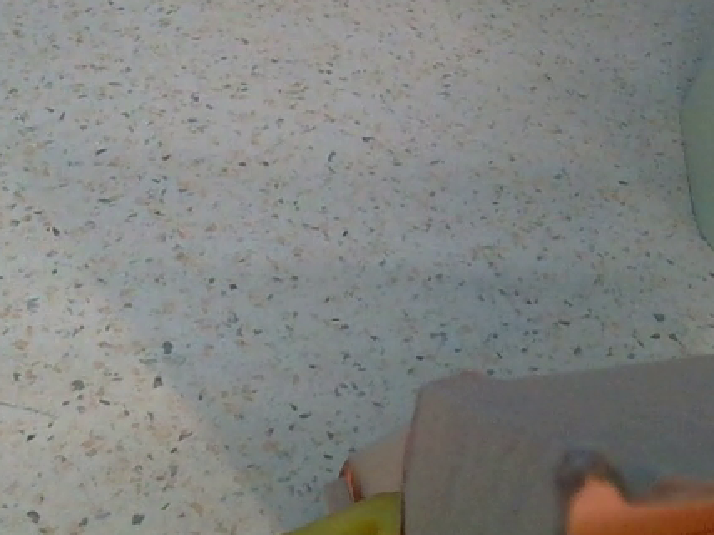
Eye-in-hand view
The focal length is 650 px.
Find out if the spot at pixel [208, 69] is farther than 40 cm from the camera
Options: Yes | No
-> No
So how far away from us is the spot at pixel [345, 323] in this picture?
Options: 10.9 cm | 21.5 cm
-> 21.5 cm
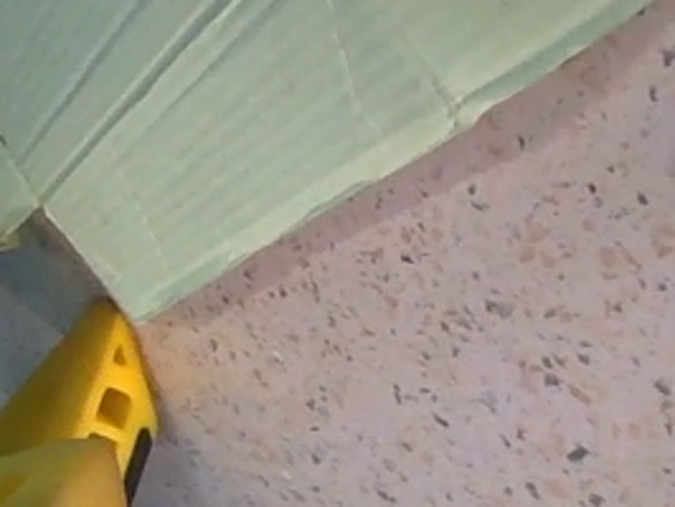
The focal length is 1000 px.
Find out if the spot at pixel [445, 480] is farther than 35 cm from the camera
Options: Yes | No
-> No
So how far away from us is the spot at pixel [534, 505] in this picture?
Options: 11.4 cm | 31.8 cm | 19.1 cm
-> 19.1 cm
